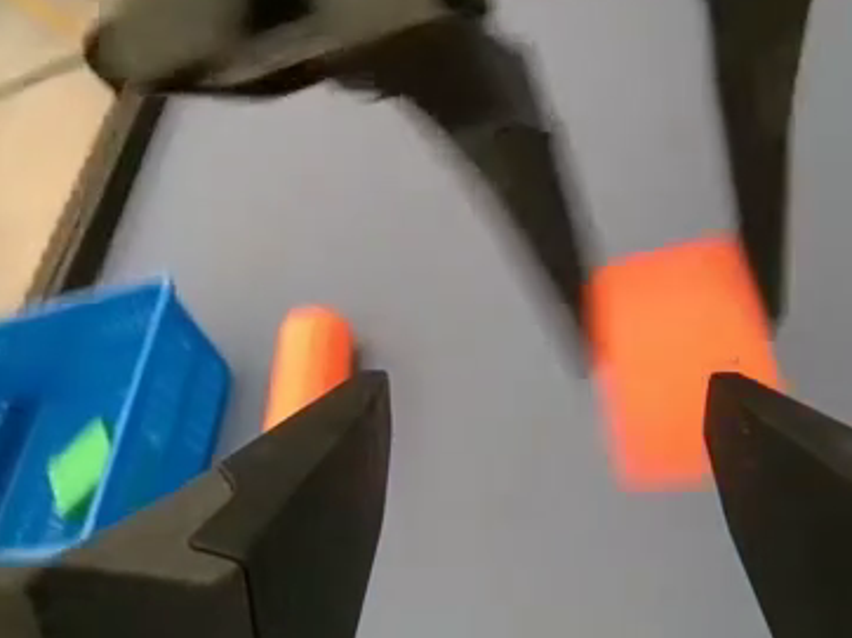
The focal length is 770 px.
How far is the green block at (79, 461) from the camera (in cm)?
29.6
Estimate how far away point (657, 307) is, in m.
0.154
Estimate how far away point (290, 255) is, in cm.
37.5
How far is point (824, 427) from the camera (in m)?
0.085
